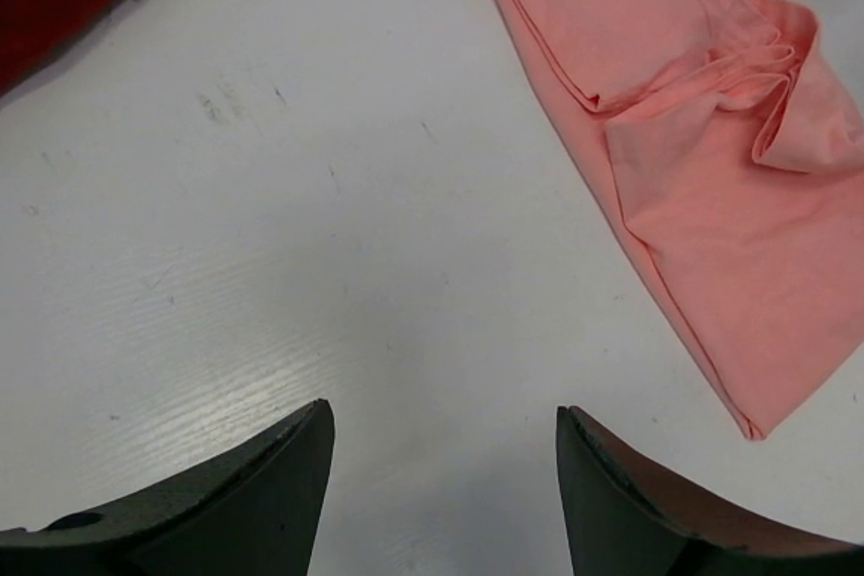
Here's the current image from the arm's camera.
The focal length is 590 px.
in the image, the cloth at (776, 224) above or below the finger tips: Above.
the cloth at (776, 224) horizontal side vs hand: Right.
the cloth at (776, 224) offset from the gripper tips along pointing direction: 0.21m.
